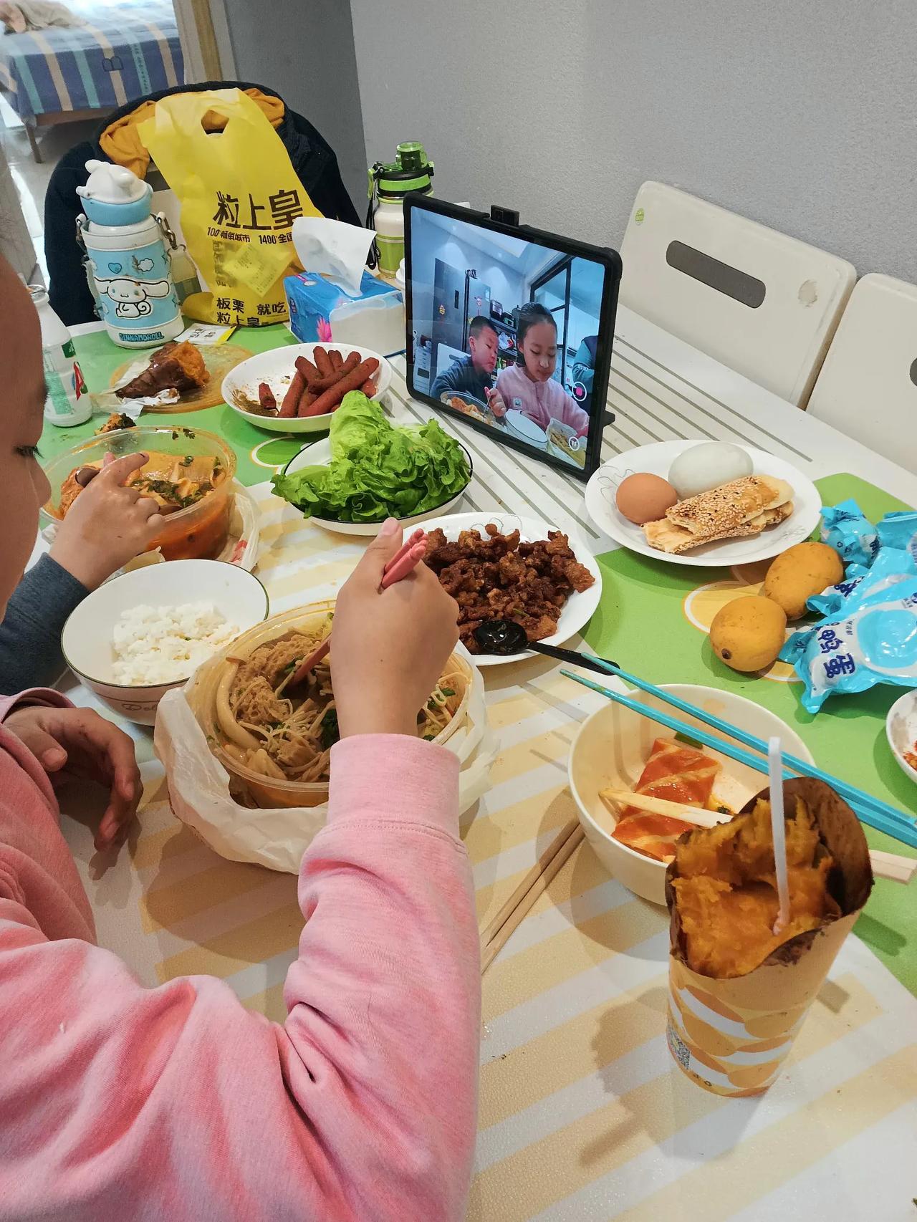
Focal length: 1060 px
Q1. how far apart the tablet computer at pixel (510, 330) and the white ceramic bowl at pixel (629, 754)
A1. Estimated: 395 millimetres.

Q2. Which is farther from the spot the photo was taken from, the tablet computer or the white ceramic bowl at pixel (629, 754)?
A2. The farther one is the tablet computer.

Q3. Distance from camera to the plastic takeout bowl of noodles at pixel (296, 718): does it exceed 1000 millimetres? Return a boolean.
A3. False

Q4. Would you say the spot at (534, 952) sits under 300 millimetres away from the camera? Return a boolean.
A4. False

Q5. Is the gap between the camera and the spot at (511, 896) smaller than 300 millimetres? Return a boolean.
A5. False

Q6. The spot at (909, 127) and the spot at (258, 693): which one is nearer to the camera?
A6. The spot at (258, 693) is closest.

